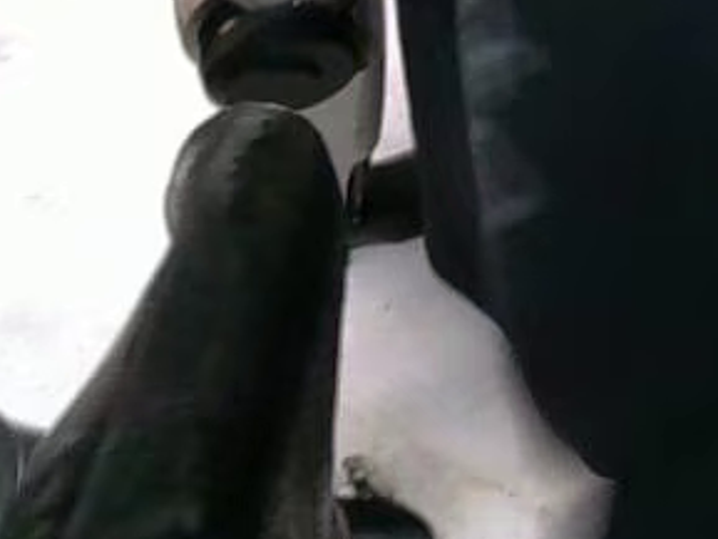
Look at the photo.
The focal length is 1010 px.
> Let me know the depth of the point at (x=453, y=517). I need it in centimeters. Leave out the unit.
73.5
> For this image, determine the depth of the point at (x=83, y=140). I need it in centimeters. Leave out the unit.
87.9
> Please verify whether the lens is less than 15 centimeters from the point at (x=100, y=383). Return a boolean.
True
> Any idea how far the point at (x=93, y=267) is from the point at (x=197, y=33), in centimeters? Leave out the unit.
40.4
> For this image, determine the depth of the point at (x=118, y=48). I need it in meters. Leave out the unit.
0.890
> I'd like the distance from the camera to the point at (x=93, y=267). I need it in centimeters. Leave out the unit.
85.4
